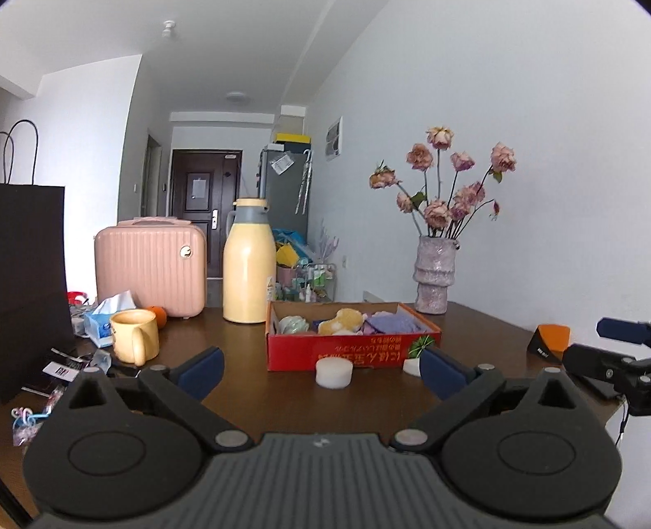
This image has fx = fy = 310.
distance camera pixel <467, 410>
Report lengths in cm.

6.8

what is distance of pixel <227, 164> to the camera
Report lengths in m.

4.700

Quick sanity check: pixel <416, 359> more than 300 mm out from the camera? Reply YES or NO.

YES.

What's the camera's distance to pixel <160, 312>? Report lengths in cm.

63.7

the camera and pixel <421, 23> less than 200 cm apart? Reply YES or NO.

YES.

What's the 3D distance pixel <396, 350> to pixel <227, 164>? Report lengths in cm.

486.1

